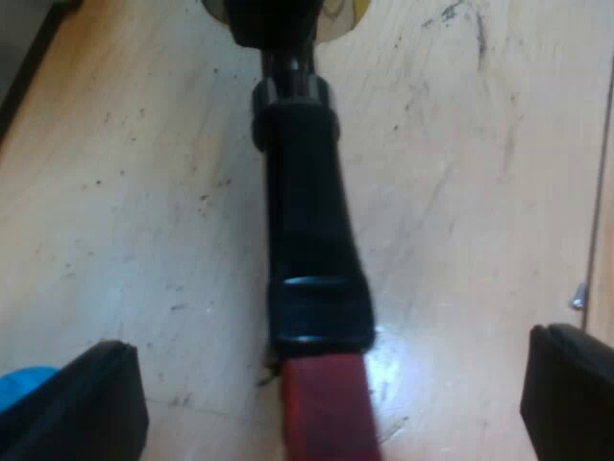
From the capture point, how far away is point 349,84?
0.30 metres

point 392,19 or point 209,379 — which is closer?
point 209,379

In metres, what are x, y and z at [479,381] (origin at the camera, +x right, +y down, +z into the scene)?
(0.075, 0.066, 0.253)

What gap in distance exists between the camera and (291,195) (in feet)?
0.47

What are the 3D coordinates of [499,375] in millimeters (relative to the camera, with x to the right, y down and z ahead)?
(84, 63, 254)

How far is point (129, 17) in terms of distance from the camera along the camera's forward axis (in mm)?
311

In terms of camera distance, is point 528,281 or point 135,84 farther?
point 135,84

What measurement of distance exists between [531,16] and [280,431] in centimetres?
25.2

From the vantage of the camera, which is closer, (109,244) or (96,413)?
(96,413)

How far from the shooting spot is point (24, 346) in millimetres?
252

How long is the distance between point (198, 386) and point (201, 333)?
0.074ft

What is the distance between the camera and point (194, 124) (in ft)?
0.96

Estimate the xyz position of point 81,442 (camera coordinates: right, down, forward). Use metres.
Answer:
(-0.036, 0.034, 0.093)

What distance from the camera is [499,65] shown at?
30.8 centimetres

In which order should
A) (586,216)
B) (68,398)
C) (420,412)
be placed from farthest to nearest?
(586,216) > (420,412) > (68,398)

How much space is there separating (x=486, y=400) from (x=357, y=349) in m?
0.15

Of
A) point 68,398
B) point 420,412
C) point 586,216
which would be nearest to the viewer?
point 68,398

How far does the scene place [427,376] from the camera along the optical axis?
0.25m

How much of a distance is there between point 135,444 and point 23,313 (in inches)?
6.66

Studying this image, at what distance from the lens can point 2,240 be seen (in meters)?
0.27

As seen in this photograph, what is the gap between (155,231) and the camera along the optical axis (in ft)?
0.89

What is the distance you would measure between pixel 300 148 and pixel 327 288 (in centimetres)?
4.1

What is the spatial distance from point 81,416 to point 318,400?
0.159 ft
